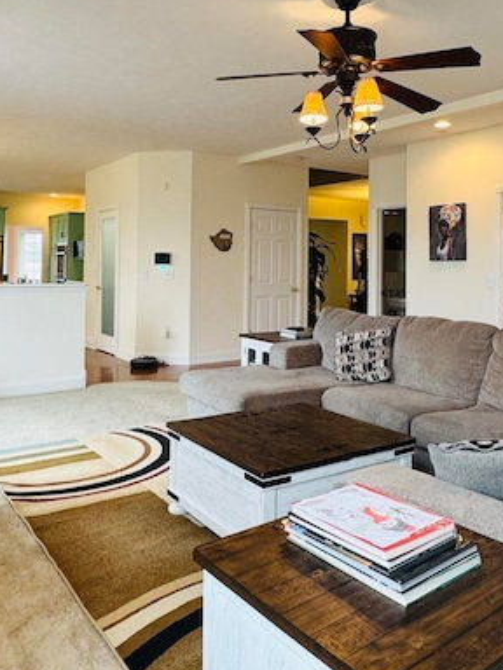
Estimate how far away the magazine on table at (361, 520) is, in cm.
130.4
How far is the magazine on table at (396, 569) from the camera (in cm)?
121.7
